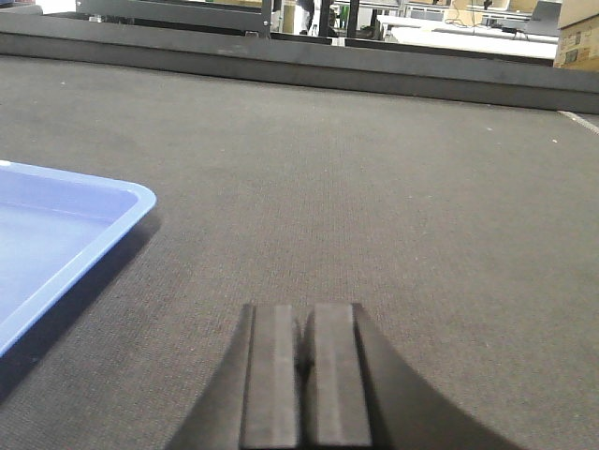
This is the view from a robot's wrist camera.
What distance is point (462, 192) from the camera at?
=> I'd say 54.0 cm.
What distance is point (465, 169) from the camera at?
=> I'd say 60.8 cm.
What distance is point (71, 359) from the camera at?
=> I'd say 27.7 cm.
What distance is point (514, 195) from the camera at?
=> I'd say 54.3 cm.
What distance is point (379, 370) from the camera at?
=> I'd say 8.7 cm.
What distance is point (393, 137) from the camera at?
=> I'd say 70.9 cm.
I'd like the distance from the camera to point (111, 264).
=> Looks like 36.3 cm.
